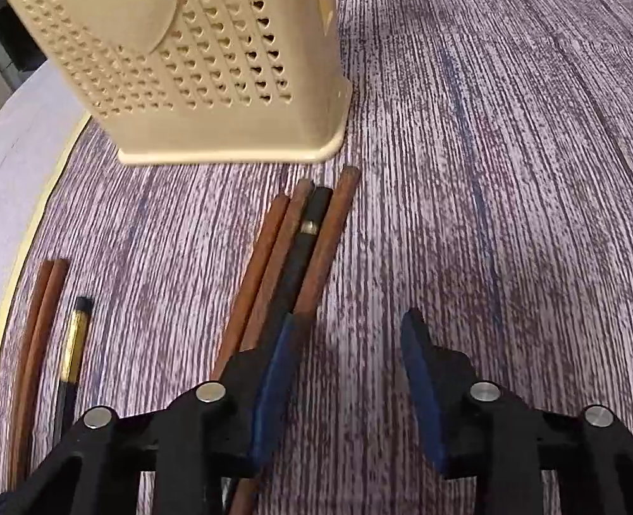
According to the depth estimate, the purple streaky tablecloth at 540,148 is 15.6 centimetres from the camera.
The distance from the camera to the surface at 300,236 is 15.3 centimetres.
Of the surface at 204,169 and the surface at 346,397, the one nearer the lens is the surface at 346,397.
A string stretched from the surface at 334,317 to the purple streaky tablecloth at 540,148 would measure 12.3 centimetres.
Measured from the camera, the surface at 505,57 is 19.0 centimetres away.
